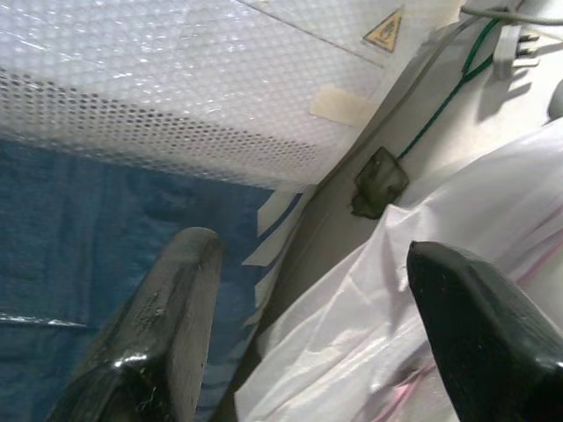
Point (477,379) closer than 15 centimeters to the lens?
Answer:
yes
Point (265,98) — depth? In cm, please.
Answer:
34.6 centimeters
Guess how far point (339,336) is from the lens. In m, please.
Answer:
0.493 meters
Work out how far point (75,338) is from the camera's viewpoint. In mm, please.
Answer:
425 millimeters
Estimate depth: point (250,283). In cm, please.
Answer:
52.9 centimeters
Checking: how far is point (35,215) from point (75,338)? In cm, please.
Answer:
17.0 centimeters
